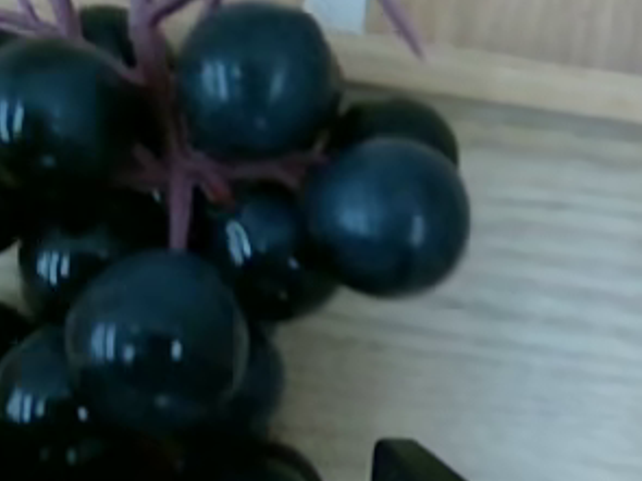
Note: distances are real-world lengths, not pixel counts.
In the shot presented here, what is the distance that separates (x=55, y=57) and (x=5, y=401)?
0.04 m

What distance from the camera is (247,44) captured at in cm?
10.3

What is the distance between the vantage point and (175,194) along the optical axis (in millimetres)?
113

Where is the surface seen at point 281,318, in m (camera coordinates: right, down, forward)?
(-0.006, 0.011, 0.121)

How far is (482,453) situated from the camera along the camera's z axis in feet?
0.52

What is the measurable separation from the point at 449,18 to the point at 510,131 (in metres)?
0.03

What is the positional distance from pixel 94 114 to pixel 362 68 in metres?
0.06

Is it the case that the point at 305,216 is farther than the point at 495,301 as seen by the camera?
No

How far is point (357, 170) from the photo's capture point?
0.345ft

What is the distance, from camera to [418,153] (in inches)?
4.21

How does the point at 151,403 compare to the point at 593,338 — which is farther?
the point at 593,338

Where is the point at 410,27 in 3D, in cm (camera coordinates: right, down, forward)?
(1.6, -4.0, 16.1)

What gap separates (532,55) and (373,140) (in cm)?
7.4

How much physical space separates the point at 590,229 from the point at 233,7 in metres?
0.09

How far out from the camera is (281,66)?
0.10m

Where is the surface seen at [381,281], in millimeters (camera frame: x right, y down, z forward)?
(7, 5, 107)

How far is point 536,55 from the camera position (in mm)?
169

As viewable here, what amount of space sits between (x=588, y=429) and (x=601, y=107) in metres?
0.06

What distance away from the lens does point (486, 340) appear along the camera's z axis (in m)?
0.16

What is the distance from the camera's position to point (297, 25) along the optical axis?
4.16 inches

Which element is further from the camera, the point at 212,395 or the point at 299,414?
the point at 299,414
